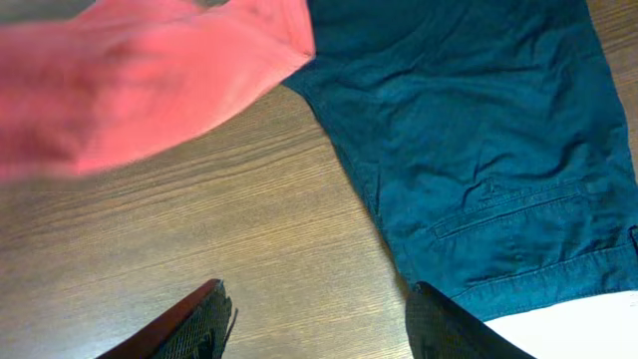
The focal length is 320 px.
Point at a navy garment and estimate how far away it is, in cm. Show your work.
Pixel: (457, 89)
Edges: (341, 160), (630, 160)
Apparent span = 630 − 341 = 289 px
Real span ≈ 26.2 cm
Depth = focal length × real span ÷ apparent span = 320 × 26.2 ÷ 289 = 29.0 cm
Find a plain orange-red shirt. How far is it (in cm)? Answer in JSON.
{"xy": [127, 76], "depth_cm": 34.4}
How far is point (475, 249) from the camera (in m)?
0.31
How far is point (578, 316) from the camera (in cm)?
30.8
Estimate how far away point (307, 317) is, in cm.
34.6
